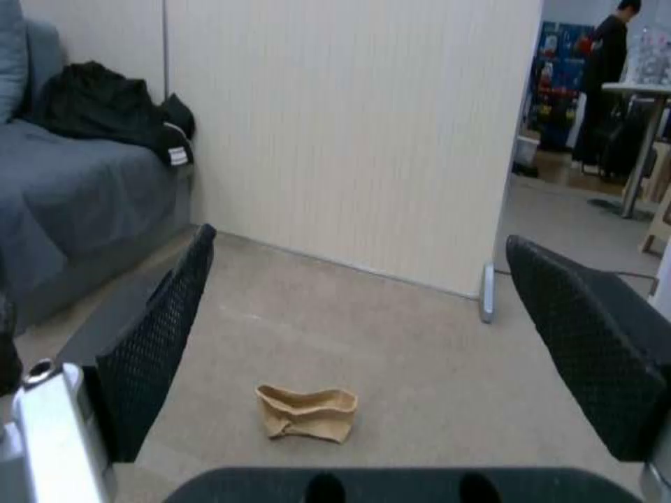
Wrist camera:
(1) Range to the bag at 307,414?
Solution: Estimated at 0.67 metres.
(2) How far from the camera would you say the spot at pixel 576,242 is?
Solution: Approximately 1.99 metres.
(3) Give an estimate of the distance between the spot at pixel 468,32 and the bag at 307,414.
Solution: approx 1.01 metres
